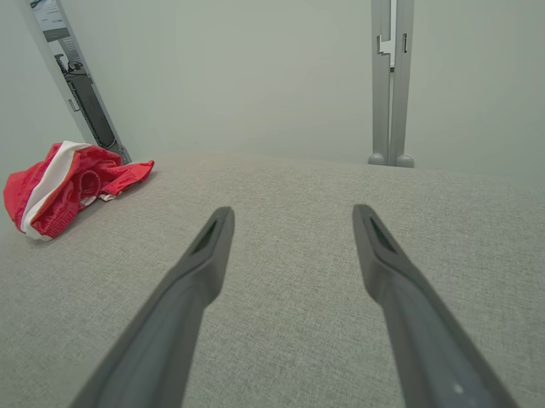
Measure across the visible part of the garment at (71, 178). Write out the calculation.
True size ≈ 16.3 cm
Opposite edges: (10, 219), (113, 152)
Apparent size = √((113 − 10)² + (219 − 152)²) = 123 px
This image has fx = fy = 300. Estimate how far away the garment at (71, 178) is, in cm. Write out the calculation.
Depth = focal length × true size ÷ apparent size = 300 × 16.3 ÷ 123 = 39.8 cm
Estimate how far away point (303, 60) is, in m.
0.695
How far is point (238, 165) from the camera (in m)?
0.474
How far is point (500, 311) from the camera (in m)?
0.196
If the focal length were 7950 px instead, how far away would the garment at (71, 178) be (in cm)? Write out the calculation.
Depth = focal length × true size ÷ apparent size = 7950 × 16.3 ÷ 123 = 1053.5 cm
